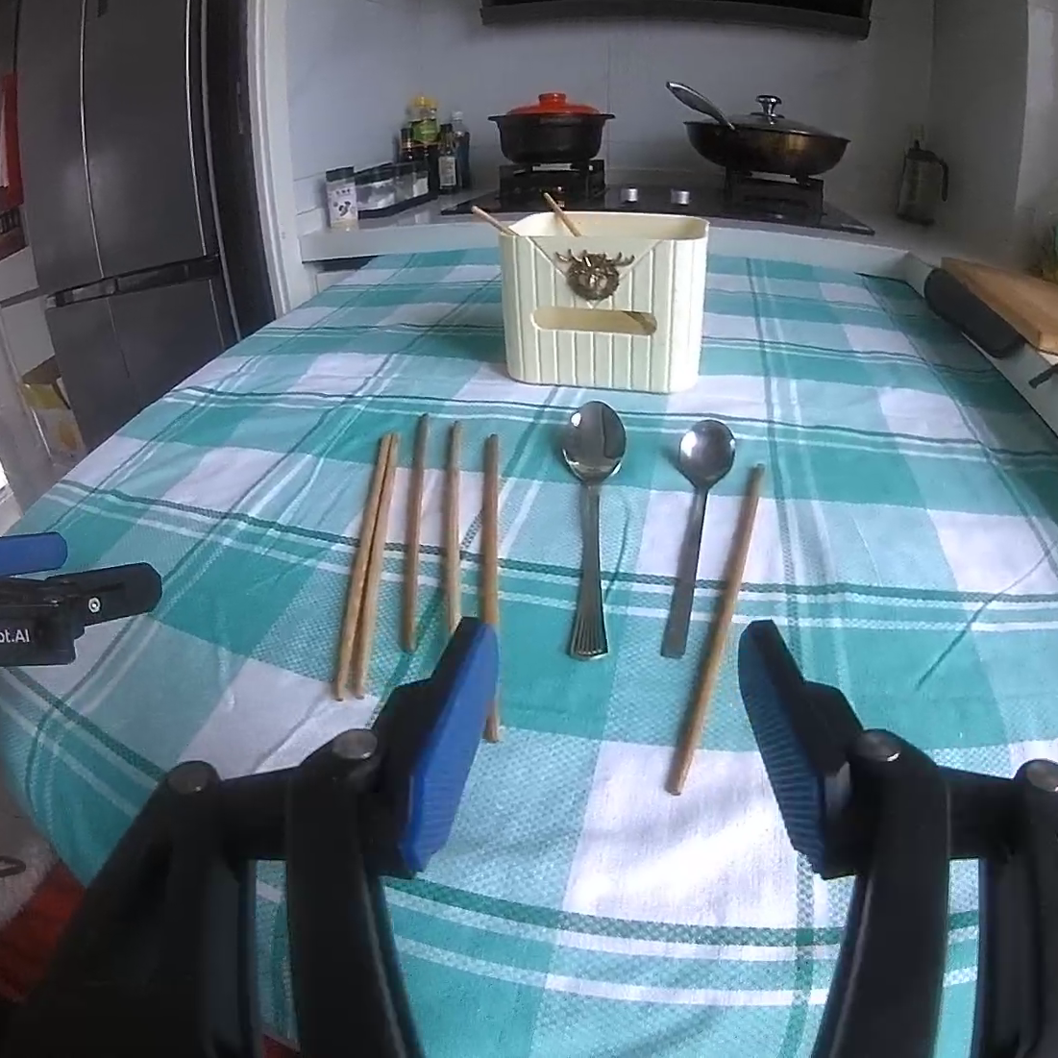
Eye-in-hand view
Prompt: If this photo were flipped left to right, which half would the part of the fridge at (141, 218) appear in, right or left?
Response: Right.

Prompt: Which border of the image, right or left, is farther from the fridge at (141, 218)?
Response: Right.

